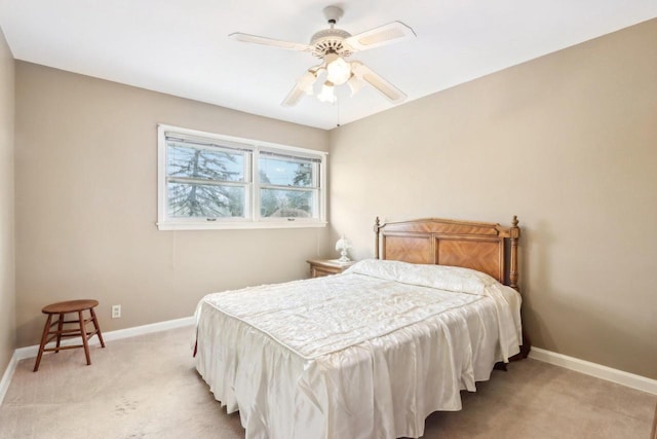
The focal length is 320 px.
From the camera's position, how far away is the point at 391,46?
2539 millimetres

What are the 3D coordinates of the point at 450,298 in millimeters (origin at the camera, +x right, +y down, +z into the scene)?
(922, 599, 2434)

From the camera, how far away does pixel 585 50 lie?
252 centimetres

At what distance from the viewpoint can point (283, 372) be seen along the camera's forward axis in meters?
1.51

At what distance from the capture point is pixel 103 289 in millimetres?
3172

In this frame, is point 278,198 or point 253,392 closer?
point 253,392

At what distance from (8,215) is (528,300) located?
14.4ft

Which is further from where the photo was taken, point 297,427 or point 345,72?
point 345,72

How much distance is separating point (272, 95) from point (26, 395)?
10.6 feet

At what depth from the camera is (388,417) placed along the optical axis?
1.52 meters

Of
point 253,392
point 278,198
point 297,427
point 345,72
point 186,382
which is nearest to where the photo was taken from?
point 297,427

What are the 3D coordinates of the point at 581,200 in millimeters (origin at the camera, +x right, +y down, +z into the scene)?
(2008, -147, 2547)

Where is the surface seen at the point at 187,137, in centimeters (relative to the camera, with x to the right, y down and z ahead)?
(-162, -94, 369)

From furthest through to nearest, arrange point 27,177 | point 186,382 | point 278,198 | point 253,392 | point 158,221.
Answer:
point 278,198 → point 158,221 → point 27,177 → point 186,382 → point 253,392

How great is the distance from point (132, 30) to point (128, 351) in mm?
2672

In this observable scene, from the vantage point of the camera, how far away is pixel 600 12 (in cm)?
215

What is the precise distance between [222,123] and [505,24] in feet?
10.0

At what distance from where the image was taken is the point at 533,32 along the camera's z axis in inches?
93.5

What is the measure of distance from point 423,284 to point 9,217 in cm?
351

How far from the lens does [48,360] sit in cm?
272

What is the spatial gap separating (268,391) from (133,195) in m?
2.70

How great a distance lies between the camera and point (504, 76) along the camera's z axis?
2973 mm
